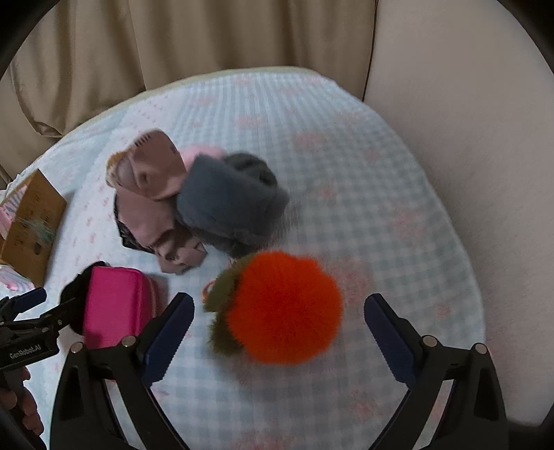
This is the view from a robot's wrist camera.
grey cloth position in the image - (232, 201)
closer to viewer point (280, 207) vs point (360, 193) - point (280, 207)
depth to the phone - no phone visible
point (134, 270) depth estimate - 5.6 inches
